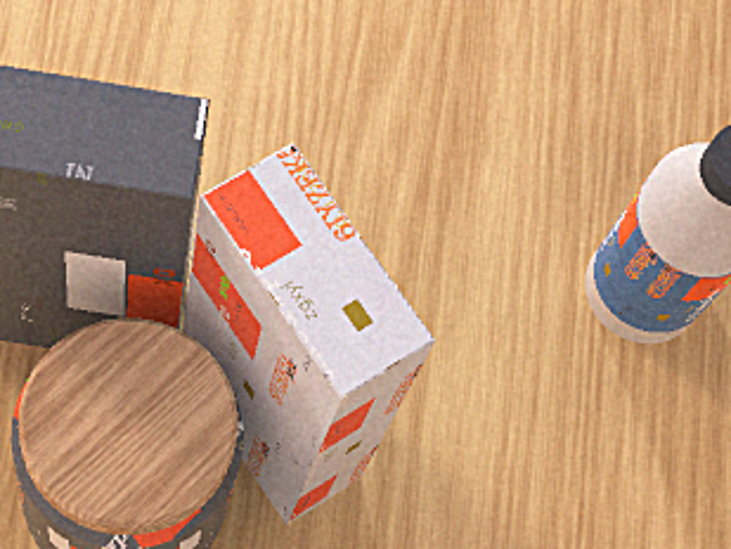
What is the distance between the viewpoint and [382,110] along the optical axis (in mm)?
805

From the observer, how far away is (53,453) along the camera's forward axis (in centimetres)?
61.7

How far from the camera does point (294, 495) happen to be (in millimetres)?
686

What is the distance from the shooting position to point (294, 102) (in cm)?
80.0

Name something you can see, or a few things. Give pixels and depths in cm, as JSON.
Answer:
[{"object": "jar", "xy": [126, 453], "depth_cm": 62.1}, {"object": "box", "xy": [55, 197], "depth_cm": 58.9}]

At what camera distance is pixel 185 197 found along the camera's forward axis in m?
0.578

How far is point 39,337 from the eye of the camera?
727 mm
